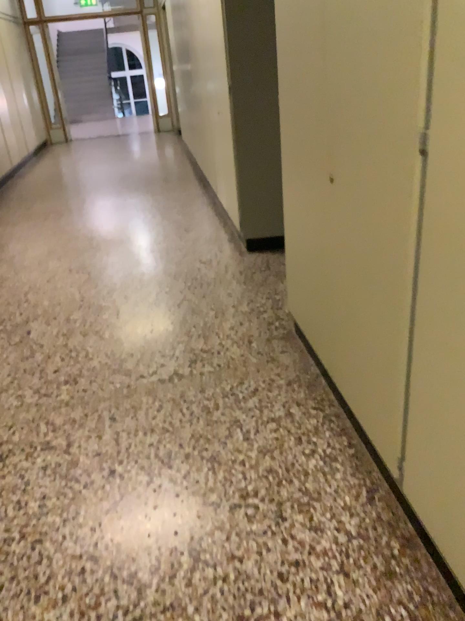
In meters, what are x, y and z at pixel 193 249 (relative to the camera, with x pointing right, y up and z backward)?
(-0.30, 0.43, -4.11)

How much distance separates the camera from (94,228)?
4.91 meters

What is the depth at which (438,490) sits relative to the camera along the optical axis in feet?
4.28

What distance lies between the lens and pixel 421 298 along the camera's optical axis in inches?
49.2

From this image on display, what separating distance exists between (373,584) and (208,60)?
4.09 meters

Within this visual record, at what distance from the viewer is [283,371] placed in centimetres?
246

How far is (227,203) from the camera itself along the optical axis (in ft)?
13.7

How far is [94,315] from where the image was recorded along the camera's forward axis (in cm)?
321

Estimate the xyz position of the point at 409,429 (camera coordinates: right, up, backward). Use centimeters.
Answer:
(49, -34, -143)

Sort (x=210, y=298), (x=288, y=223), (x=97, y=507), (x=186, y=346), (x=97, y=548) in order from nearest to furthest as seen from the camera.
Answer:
(x=97, y=548) → (x=97, y=507) → (x=288, y=223) → (x=186, y=346) → (x=210, y=298)

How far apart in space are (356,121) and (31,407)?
1.86 metres

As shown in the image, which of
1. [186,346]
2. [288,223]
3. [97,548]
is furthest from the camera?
[186,346]

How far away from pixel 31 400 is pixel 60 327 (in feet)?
2.41

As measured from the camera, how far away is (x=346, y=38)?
1476mm

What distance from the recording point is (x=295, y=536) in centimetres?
162

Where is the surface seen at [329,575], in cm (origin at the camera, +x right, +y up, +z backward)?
(28, -77, -149)

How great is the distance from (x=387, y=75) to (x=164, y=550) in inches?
58.4

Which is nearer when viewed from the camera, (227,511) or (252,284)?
(227,511)

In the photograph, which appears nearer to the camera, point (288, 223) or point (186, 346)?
point (288, 223)

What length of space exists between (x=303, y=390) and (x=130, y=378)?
2.75 feet

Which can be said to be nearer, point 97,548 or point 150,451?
point 97,548

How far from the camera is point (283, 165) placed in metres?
2.11

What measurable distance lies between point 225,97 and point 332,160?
2.16m
